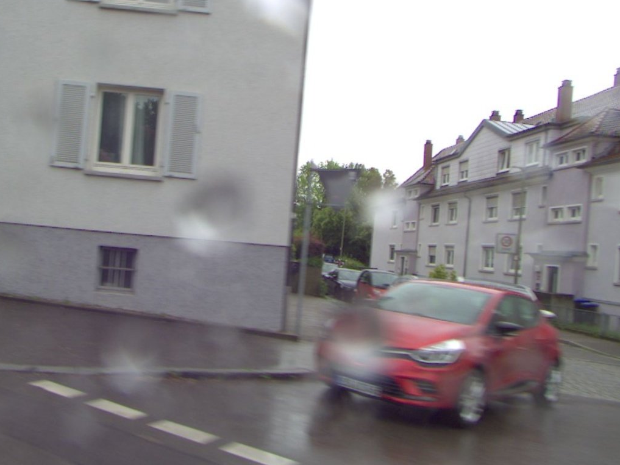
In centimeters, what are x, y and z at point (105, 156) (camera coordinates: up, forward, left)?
(129, 1011, 356)

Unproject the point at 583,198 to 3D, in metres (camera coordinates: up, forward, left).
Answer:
(1.39, 27.95, -11.43)

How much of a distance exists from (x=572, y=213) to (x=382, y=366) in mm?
25167

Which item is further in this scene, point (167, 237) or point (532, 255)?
point (532, 255)

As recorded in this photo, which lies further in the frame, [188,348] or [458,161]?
[458,161]

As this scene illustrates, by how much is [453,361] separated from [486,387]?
0.74 m

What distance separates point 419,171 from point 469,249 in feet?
61.3

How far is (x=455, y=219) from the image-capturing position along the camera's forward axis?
40768 millimetres

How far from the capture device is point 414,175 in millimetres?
55823

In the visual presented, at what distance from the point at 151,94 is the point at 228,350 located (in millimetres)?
4486

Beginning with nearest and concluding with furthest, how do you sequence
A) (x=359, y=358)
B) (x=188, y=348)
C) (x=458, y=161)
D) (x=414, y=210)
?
(x=359, y=358)
(x=188, y=348)
(x=458, y=161)
(x=414, y=210)

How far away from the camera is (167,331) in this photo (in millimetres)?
9162

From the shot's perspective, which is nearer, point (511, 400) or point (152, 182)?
point (511, 400)

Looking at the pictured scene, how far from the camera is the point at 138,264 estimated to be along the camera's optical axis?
1006 centimetres

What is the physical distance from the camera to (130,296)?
9938 mm

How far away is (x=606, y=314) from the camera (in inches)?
1024

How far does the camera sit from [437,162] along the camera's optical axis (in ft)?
147

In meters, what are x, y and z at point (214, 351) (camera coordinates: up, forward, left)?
(-1.97, 10.15, 1.65)

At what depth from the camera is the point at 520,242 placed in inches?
1045

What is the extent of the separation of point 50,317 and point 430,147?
4812 cm

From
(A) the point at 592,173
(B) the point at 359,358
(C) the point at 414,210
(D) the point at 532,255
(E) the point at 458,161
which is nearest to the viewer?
(B) the point at 359,358

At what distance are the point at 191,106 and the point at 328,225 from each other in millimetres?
62820

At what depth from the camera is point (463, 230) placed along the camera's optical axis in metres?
39.2
